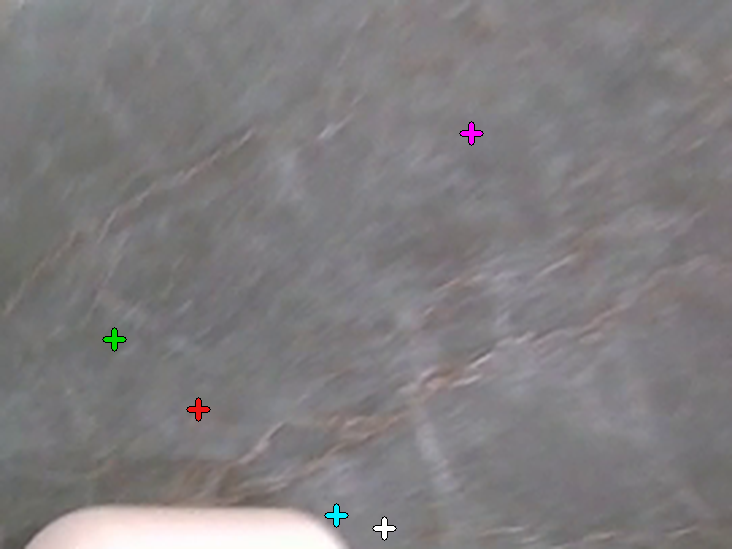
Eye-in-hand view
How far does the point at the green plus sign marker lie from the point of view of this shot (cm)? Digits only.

19.4

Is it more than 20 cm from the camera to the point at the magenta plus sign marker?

yes

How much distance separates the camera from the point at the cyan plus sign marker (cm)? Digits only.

20.9

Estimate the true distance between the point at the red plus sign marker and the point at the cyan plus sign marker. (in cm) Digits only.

3.5

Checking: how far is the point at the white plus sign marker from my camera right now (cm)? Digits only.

21.5

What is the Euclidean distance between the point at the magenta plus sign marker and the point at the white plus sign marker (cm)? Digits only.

10.1

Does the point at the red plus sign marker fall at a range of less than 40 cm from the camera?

yes

